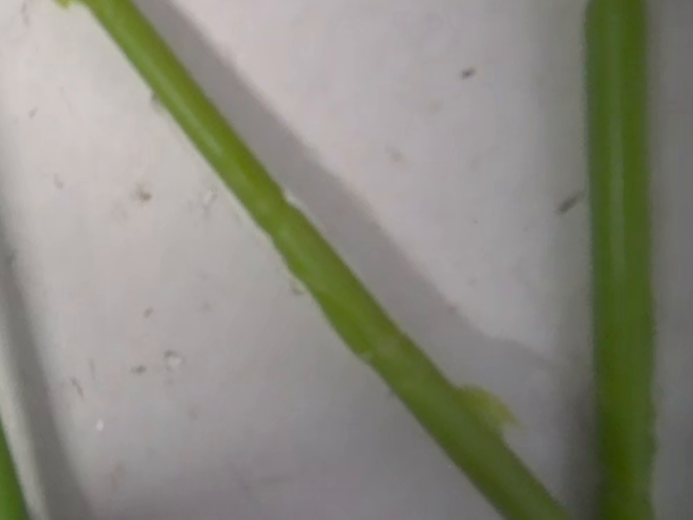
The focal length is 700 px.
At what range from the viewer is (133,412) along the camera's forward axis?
0.302ft

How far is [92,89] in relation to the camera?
8.5cm

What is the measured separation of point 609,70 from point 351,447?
0.052 m

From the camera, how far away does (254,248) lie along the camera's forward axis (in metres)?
0.093

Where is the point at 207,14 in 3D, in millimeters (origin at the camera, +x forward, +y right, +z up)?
(87, -17, 29)

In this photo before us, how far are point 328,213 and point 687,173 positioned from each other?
0.041m

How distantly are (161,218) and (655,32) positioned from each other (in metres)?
0.061

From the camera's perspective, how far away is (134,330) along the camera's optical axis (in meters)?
0.091

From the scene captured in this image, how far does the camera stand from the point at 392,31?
93mm

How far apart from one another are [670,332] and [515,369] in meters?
0.018

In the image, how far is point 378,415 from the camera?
10.0 cm

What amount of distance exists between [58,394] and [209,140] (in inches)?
1.49

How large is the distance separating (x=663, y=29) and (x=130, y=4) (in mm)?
62

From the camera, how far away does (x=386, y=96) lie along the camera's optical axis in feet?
0.308

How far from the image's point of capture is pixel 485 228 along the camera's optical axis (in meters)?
0.099

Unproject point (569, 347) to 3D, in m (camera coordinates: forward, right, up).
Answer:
(0.103, 0.025, -0.010)

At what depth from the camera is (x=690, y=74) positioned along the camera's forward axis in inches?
3.97

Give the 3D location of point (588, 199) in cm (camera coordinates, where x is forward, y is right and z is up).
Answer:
(10.1, 2.6, 0.7)
